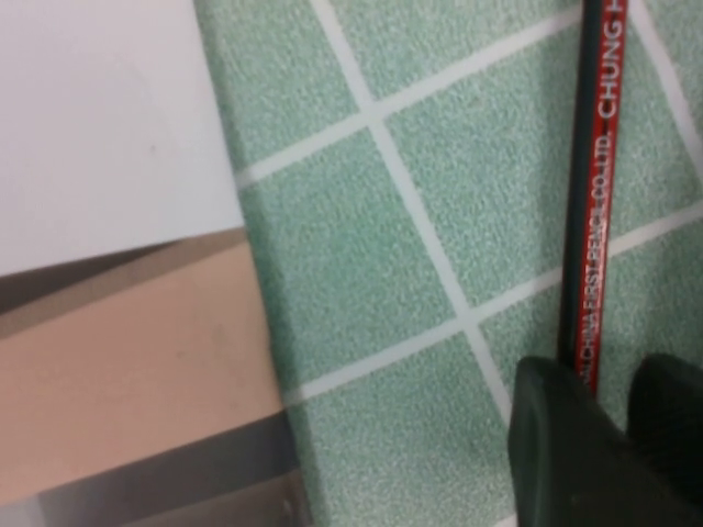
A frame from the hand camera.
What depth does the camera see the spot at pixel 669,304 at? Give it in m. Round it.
approximately 0.11 meters
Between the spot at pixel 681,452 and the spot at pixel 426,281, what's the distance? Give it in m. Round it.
approximately 0.05 meters
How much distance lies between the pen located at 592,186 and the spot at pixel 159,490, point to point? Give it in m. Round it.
approximately 0.09 meters
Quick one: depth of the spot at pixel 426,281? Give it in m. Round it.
approximately 0.11 meters
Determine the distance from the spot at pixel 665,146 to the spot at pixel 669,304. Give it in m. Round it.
approximately 0.03 meters
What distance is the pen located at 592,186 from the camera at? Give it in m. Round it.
approximately 0.11 meters
